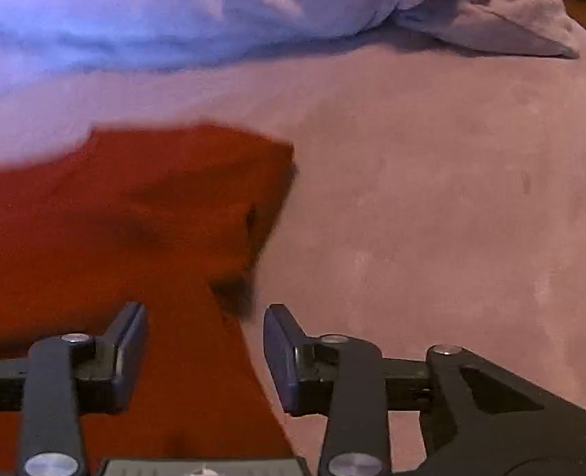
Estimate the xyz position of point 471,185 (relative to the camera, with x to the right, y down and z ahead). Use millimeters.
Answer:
(117, -32, 322)

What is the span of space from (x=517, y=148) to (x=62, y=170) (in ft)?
1.144

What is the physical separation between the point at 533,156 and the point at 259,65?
0.283 m

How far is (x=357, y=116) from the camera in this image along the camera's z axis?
0.395 meters

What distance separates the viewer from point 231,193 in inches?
12.68

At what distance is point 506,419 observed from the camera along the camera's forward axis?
70mm

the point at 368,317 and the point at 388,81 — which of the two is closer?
the point at 368,317

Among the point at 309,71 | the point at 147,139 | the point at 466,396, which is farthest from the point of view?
the point at 309,71

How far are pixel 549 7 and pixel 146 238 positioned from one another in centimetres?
42.8

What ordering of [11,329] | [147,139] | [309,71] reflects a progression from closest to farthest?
[11,329] < [147,139] < [309,71]

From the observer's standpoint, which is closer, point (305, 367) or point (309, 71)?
point (305, 367)

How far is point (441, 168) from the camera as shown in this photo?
33.9 cm

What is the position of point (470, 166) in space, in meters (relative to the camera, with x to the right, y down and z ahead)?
(0.122, -0.046, 0.335)

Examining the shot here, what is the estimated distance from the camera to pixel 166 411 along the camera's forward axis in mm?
218

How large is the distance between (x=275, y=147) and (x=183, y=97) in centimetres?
17.4

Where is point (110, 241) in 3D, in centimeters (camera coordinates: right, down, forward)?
(-11.2, 0.3, 30.5)

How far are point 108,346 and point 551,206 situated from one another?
0.287 metres

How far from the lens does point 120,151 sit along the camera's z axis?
1.266 ft

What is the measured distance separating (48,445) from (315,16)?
48.0 cm

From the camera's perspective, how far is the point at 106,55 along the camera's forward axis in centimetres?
54.4

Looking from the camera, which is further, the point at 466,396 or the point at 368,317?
the point at 368,317

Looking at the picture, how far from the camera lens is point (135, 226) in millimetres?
313

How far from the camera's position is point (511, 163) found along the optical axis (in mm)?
331
